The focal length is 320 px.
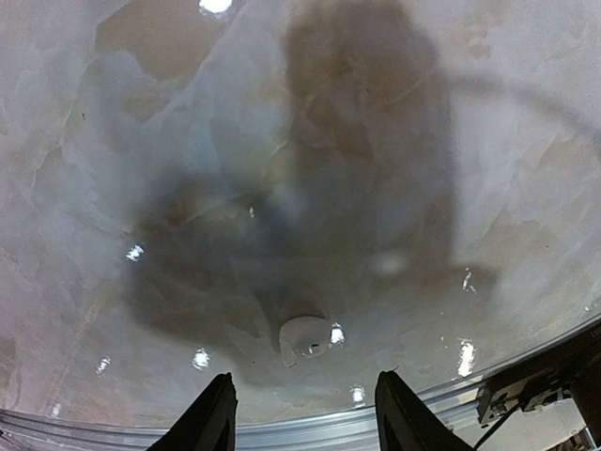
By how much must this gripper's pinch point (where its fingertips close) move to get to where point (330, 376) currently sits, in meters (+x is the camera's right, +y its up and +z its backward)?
(0.012, -0.018, -0.044)

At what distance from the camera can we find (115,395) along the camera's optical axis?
151 mm

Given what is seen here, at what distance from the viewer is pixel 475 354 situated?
0.456 feet

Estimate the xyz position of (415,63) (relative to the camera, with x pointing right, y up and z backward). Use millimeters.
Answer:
(28, 40, -70)

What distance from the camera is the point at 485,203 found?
92 mm

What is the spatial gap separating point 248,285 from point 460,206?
0.07 meters

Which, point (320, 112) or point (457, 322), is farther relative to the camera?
point (457, 322)

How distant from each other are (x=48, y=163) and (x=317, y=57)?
0.09 metres

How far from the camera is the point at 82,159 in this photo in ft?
0.26

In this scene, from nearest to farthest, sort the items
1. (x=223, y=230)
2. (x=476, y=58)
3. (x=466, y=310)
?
(x=476, y=58) < (x=223, y=230) < (x=466, y=310)

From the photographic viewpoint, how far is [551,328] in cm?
13.6

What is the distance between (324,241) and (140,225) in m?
0.06

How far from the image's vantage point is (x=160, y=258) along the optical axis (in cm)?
9.8

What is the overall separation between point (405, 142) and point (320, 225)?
0.03m

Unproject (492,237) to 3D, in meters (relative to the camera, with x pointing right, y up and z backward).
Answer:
(0.067, -0.005, -0.099)

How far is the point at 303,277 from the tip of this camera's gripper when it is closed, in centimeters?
3.7

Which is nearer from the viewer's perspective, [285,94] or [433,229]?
[285,94]

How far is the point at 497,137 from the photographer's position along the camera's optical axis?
80 mm

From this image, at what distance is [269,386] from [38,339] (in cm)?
12.9

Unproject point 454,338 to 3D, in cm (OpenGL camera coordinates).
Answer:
(6.9, -5.2, -12.9)

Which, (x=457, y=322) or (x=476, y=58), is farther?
(x=457, y=322)

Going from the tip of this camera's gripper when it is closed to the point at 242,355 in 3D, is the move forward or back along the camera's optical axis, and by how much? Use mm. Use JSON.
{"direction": "forward", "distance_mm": 33}

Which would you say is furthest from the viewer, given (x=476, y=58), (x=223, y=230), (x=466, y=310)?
(x=466, y=310)

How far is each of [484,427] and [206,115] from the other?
0.31 metres

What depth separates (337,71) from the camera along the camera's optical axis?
2.78 inches

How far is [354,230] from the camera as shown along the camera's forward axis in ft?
0.31

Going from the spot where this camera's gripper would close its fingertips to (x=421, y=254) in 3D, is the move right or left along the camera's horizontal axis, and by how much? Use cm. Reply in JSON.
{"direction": "right", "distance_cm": 3.8}
